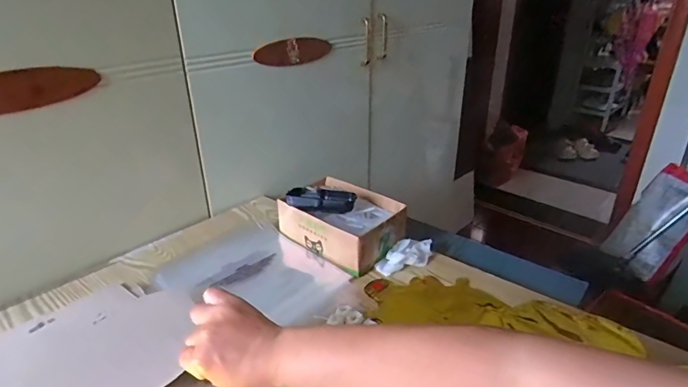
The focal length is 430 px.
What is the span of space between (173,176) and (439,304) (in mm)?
500

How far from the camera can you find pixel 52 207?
624 millimetres

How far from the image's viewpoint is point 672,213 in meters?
2.001

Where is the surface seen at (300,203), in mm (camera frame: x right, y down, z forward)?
(-69, 16, 678)

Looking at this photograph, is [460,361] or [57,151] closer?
[460,361]

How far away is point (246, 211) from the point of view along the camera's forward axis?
83.7cm

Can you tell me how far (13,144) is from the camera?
562 millimetres

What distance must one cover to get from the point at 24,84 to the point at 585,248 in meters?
2.341

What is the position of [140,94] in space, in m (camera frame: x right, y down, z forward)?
(-0.317, -0.154, 0.664)

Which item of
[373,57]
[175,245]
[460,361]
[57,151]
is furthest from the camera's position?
[373,57]

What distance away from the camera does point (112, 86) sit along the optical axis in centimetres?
62.7

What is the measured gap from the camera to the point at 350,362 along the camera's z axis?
353 millimetres

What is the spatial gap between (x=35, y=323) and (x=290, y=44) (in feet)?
1.971

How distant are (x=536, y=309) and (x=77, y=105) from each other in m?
0.695

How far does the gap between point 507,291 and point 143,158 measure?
60.8cm

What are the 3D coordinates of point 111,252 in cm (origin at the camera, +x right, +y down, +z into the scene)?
(-38.2, 9.7, 70.0)

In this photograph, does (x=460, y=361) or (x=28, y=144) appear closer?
(x=460, y=361)

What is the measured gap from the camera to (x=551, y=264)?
2.300 metres

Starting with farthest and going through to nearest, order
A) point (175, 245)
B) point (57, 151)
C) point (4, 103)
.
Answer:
point (175, 245), point (57, 151), point (4, 103)

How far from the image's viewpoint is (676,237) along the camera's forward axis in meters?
1.992

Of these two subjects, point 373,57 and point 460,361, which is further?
point 373,57

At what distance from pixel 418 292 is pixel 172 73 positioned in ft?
1.679

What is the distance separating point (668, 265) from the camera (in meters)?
2.037
